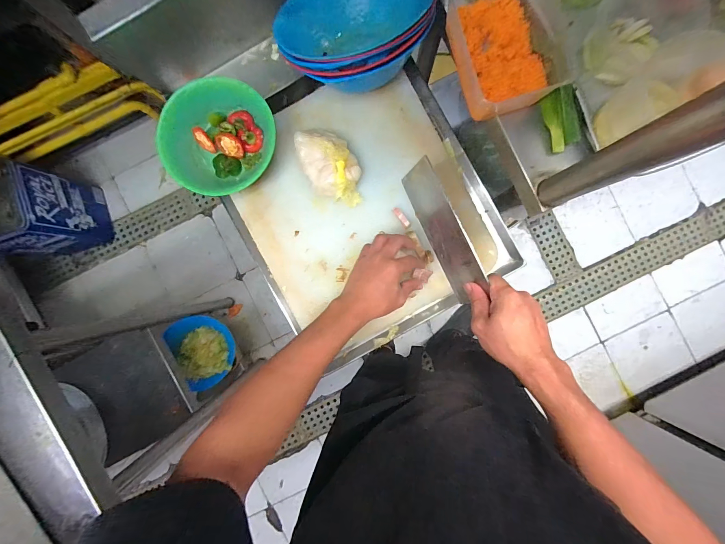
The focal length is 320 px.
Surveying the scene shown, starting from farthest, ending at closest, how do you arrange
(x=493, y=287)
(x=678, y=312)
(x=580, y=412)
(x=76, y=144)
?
(x=678, y=312) > (x=76, y=144) > (x=493, y=287) > (x=580, y=412)

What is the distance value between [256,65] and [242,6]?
0.08 m

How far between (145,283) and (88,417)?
579 mm

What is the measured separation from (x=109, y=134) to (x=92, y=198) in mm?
247

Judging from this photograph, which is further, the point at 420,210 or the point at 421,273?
the point at 421,273

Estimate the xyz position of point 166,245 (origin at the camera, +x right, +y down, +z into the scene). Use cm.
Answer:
(-77.1, -10.5, 126.5)

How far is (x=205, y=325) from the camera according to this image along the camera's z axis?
3.269 feet

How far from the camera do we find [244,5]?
1.706 feet

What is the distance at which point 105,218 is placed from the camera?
124.7cm

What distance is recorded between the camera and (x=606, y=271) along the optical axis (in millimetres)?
1256

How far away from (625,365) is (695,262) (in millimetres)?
494

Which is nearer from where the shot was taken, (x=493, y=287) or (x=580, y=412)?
(x=580, y=412)

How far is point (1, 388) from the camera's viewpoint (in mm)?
457

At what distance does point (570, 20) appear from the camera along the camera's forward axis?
434 mm

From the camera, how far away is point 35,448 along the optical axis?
17.23 inches

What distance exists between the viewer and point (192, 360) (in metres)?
0.96

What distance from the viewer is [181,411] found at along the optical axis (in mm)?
829

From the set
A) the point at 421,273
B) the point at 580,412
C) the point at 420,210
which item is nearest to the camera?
the point at 580,412

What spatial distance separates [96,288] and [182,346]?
56.1cm

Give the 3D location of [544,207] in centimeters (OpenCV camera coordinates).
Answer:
(24.9, -8.9, 44.0)

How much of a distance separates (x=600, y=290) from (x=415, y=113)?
1184 millimetres

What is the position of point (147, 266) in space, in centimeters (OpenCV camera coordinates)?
(-82.5, -2.1, 123.1)
